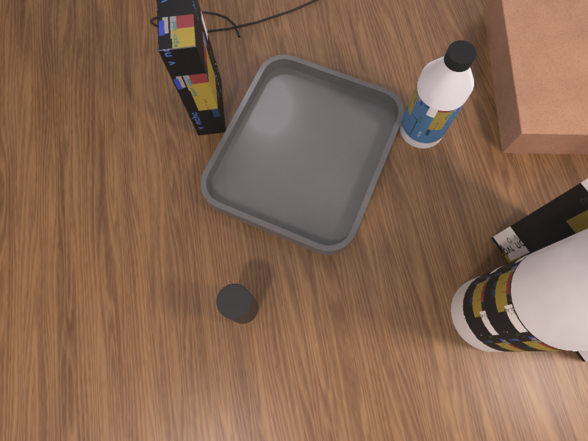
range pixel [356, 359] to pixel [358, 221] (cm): 16.6
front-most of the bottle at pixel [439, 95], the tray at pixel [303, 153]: bottle
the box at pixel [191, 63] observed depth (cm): 45.0
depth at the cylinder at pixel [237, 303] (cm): 44.6
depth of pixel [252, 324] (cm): 51.3
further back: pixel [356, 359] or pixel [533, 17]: pixel [533, 17]
